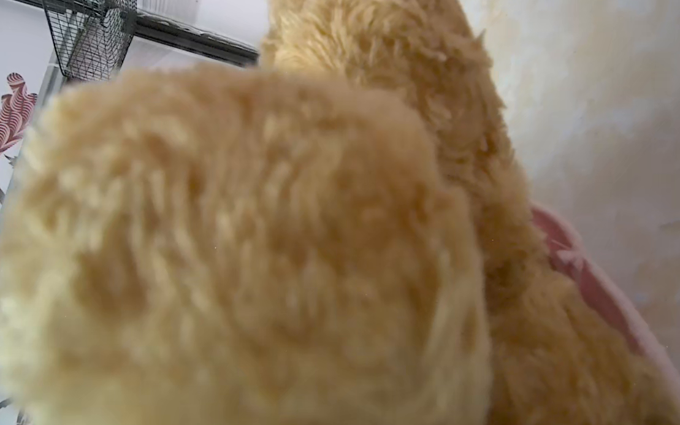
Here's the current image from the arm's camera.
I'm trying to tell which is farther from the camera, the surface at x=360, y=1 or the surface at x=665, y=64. The surface at x=665, y=64
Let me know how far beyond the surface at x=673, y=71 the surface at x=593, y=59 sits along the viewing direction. 3.6 cm
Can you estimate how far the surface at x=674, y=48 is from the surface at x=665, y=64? 0.7 cm
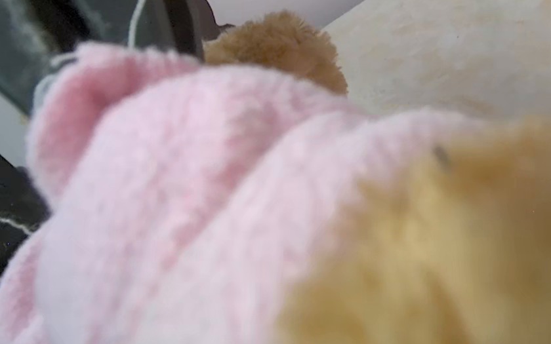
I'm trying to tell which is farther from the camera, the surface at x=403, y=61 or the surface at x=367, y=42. The surface at x=367, y=42
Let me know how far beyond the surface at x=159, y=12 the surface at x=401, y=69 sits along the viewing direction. 40.2 cm
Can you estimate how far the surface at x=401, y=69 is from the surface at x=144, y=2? 44.6 cm
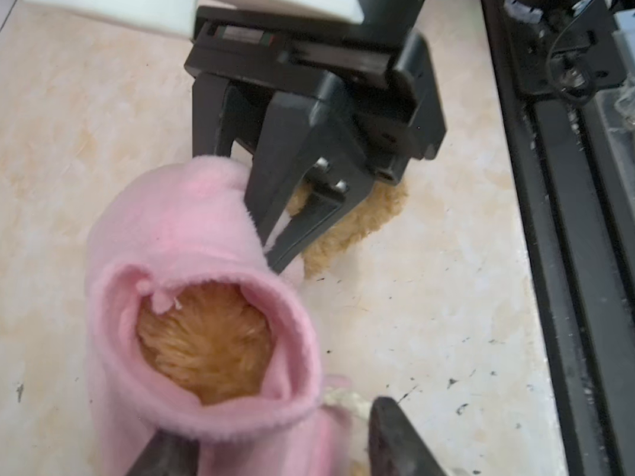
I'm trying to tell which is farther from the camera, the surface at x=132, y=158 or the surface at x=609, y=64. The surface at x=132, y=158
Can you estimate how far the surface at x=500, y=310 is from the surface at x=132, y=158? 36.7 cm
